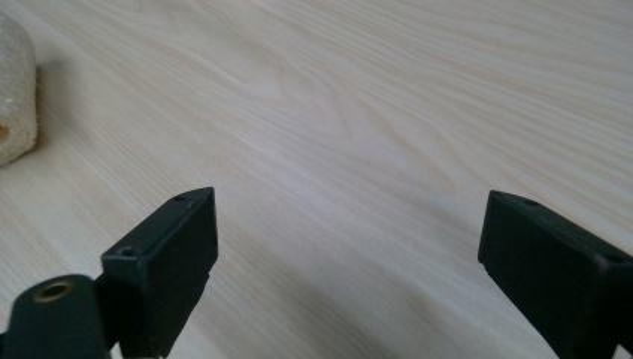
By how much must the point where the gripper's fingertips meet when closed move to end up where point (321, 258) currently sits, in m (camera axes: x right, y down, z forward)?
(-0.006, 0.027, 0.025)

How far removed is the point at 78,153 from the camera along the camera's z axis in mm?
168

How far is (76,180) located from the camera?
0.526 ft

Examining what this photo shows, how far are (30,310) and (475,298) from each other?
135mm

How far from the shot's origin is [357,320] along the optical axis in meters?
0.125

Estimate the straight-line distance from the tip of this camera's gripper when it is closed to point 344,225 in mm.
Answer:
35

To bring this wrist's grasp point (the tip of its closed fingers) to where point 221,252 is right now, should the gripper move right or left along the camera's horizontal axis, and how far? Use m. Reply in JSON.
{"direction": "left", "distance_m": 0.049}

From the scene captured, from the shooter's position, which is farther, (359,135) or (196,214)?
(359,135)

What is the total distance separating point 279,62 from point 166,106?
7.2 centimetres

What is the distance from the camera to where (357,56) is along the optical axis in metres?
0.201

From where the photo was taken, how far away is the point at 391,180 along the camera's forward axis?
15.6 cm

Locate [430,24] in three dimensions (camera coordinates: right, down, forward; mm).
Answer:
(77, -103, 216)

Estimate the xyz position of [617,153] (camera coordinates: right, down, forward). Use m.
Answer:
(0.150, -0.013, 0.160)

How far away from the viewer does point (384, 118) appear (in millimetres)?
175

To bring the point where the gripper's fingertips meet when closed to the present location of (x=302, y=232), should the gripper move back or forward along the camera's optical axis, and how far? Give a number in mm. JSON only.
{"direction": "forward", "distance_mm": 31}

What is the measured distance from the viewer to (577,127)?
0.555 feet

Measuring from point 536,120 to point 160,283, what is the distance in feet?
0.629

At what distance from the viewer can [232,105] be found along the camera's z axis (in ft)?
0.598

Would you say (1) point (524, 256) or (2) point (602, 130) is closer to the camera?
(1) point (524, 256)

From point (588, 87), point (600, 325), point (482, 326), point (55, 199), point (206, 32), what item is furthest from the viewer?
point (206, 32)

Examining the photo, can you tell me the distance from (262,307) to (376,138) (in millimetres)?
98

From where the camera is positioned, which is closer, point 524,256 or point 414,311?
point 524,256

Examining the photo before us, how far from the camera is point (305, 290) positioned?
131 millimetres

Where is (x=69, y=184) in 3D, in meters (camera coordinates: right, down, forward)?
(-0.122, 0.003, 0.159)

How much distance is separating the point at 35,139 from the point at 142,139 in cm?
5.1

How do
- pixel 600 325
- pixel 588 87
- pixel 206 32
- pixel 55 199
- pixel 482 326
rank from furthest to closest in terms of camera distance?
pixel 206 32 > pixel 588 87 > pixel 55 199 > pixel 482 326 > pixel 600 325

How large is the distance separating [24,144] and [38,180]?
1.9cm
